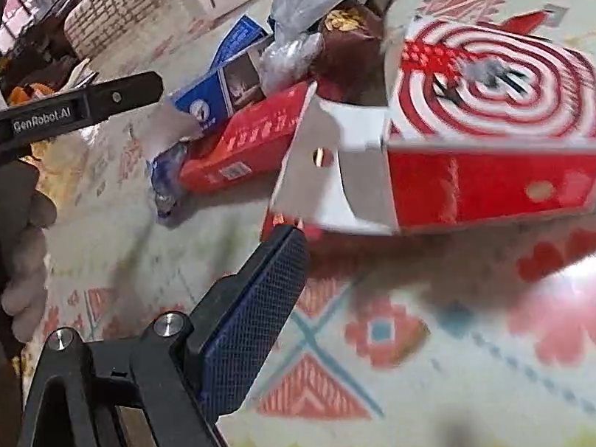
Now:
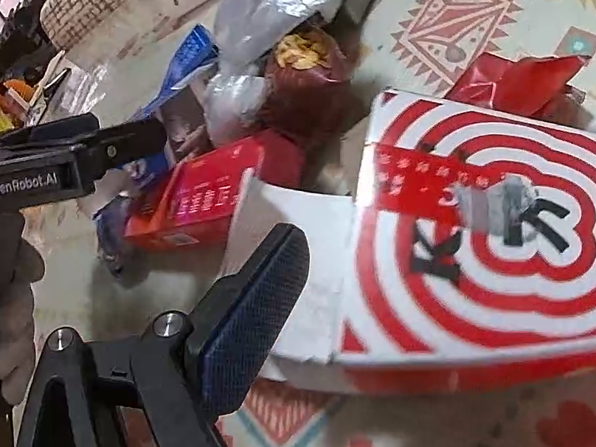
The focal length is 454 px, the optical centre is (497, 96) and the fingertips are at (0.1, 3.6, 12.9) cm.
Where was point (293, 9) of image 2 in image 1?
out of view
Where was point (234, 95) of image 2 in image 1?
[290, 54]
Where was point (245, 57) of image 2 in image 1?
[299, 27]
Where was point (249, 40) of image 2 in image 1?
[302, 14]
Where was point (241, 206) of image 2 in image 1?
[302, 118]
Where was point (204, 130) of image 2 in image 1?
[258, 87]
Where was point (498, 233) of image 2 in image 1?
[483, 82]
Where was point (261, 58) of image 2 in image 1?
[312, 27]
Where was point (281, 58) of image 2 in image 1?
[329, 24]
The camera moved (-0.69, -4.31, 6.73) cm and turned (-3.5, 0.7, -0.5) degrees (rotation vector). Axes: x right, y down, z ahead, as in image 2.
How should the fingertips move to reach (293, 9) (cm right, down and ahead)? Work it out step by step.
Same point in image 1: out of view, so can't triangulate
Estimated depth: about 18.7 cm
Right of the camera: about -9.2 cm
Down from the camera: about -3.9 cm
Offset = (right, down, depth) - fingertips = (-9.2, -3.9, 18.7) - (0.1, 3.6, 12.9) = (-9.3, -7.5, 5.8) cm
Between the fingers? no
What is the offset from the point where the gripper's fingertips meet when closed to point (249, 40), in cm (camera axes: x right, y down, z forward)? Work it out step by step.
Same point in image 1: (302, 14)
Lens distortion: too large to triangulate
Estimated depth: about 19.4 cm
Right of the camera: about -11.9 cm
Down from the camera: about -2.7 cm
Offset = (right, down, depth) - fingertips = (-11.9, -2.7, 19.4) - (0.1, 3.6, 12.9) = (-12.0, -6.3, 6.5) cm
Between the fingers? no
